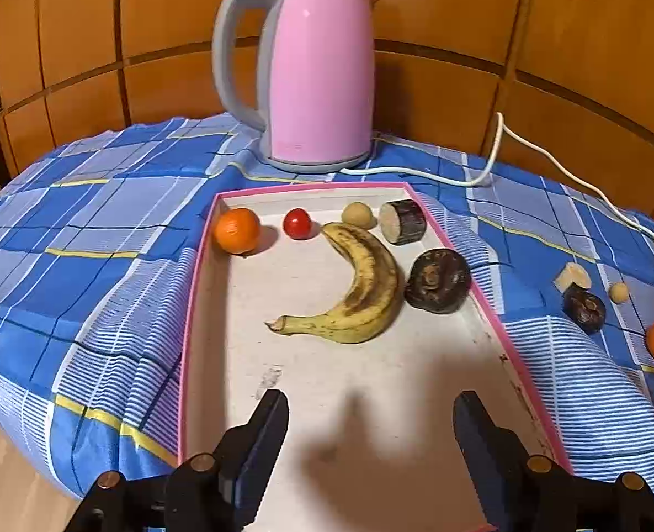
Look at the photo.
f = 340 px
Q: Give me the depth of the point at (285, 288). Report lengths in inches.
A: 10 in
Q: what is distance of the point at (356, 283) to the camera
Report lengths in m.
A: 0.23 m
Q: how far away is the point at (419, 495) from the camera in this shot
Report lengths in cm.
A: 14 cm
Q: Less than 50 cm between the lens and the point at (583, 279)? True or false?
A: true
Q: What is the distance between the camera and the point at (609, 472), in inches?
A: 5 in
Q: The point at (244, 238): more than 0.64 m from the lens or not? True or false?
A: false
